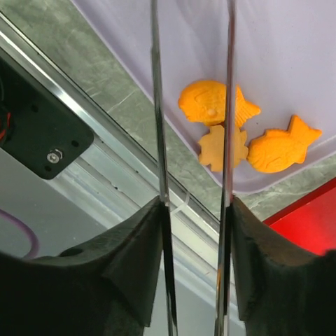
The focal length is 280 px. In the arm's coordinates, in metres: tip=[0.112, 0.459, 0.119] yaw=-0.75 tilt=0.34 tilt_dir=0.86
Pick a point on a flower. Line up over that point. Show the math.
Flower: pixel (219, 149)
Going straight down, the gripper lands at: (202, 135)
Offset right in the image: about 0.014 m
Offset up in the image: about -0.012 m
Image right, in the arm's axes = (cos(yaw), sin(yaw)) = (cos(-0.75), sin(-0.75)) = (0.732, -0.682)
Image up, in the arm's axes = (-sin(yaw), cos(yaw)) = (0.682, 0.732)
Move = offset right * image right + offset up * image up = 0.014 * (0.732, -0.682) + (-0.012) * (0.682, 0.732) = (0.002, -0.018) m
Goal = tip + move = (0.112, 0.459) + (0.002, -0.018) = (0.114, 0.441) m
Distance to move = sqrt(0.002^2 + (-0.018)^2) = 0.018 m
Lined up before moving (within 0.02 m)? 0.018 < 0.02, so yes
